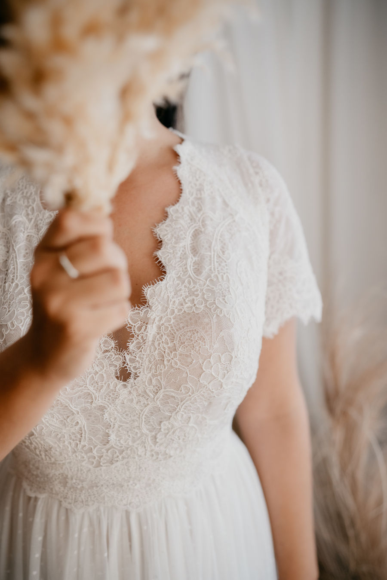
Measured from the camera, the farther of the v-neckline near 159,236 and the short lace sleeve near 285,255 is the short lace sleeve.
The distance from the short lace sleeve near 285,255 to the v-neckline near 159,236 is 171 mm.
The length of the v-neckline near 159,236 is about 255 mm.
